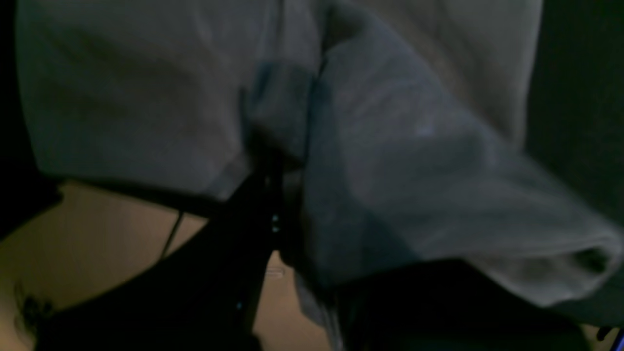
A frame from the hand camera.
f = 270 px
The point at (603,84) — depth? In meters, please. around 0.153 meters
Who's closer to the camera, the point at (593,182) or the point at (568,52)? the point at (568,52)
Measure the point at (568,52) to the point at (575,29), straight line. In meters, please. around 0.012 meters
